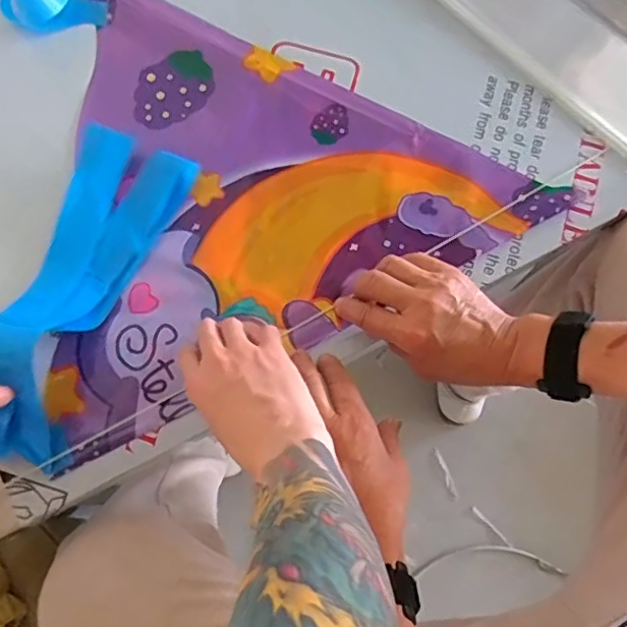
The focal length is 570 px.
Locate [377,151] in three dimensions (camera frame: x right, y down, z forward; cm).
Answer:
(6.0, -15.5, 56.4)

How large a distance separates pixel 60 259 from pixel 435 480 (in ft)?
2.152

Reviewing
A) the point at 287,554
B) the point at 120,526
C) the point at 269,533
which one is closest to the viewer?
the point at 287,554

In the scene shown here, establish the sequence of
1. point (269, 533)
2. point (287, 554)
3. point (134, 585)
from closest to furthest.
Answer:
1. point (287, 554)
2. point (269, 533)
3. point (134, 585)

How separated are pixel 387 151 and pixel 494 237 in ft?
0.432

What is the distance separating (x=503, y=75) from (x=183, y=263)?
14.33 inches

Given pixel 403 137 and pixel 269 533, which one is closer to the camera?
pixel 269 533

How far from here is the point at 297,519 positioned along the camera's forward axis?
0.247 m

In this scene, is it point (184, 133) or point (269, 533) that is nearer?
point (269, 533)

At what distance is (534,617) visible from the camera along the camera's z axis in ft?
1.270

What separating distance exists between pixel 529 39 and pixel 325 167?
246 mm

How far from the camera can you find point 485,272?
0.527 metres

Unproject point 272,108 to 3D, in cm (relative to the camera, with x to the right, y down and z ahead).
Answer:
(-4.1, -19.8, 56.7)

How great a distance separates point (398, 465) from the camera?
423 millimetres

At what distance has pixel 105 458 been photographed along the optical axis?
46.0 centimetres

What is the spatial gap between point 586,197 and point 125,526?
0.503 meters

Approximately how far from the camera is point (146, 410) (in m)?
0.473

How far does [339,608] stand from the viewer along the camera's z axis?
0.188 metres

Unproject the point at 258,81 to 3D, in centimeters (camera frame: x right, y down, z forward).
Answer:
(-5.5, -22.7, 57.5)

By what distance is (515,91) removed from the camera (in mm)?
580

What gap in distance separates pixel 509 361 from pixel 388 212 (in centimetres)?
18.5

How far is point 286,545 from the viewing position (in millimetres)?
230

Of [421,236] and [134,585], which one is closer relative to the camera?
[134,585]
